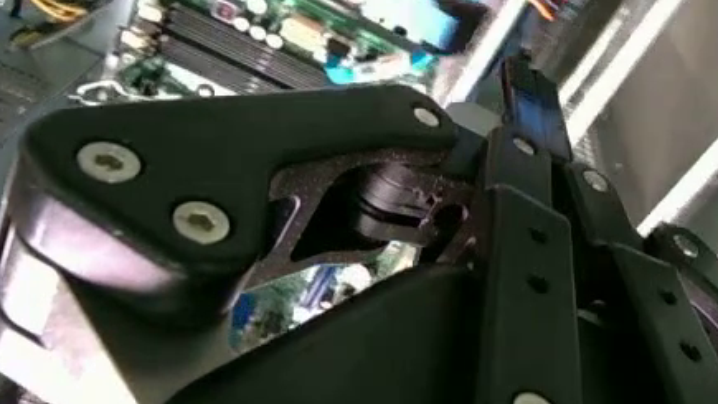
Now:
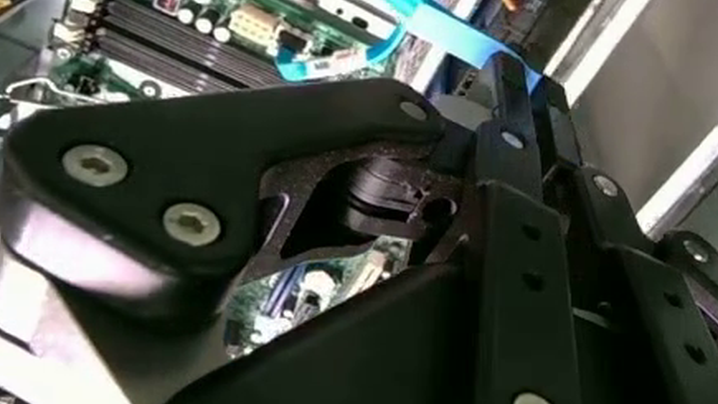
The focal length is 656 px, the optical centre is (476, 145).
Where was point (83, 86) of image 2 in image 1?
[146, 89]
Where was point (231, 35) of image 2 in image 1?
[283, 42]
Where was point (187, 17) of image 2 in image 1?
[243, 25]
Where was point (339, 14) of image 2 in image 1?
[381, 22]
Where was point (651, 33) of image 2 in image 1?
[674, 41]
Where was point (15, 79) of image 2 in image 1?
[85, 82]
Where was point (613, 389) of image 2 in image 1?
on the gripper
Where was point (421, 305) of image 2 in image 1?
on the gripper
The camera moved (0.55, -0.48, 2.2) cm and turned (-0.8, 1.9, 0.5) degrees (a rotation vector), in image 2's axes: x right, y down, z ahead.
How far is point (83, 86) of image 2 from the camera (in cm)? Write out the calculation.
In image 1: (146, 89)
Lens distortion: small
With the camera's turn undone = (146, 89) rotated by (0.8, -1.9, -0.5) degrees = (117, 82)
Disparity in x = 117 - 83 = 34 px
Pixels from centre = 117 - 476 = -359 px
Depth = (focal length * move right - pixels from centre * move ahead) / disparity = (656 * 0.55 - (-359) * 2.2) / 34 = (360.8 - (-789.8)) / 34 = 1150.6 / 34 = 33.8 cm
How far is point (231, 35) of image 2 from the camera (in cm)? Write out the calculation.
In image 1: (283, 42)
Lens distortion: small
With the camera's turn undone = (283, 42) rotated by (0.8, -1.9, -0.5) degrees = (258, 33)
Disparity in x = 258 - 231 = 27 px
Pixels from centre = 258 - 476 = -218 px
Depth = (focal length * move right - pixels from centre * move ahead) / disparity = (656 * 0.55 - (-218) * 2.2) / 27 = (360.8 - (-479.6)) / 27 = 840.4 / 27 = 31.1 cm
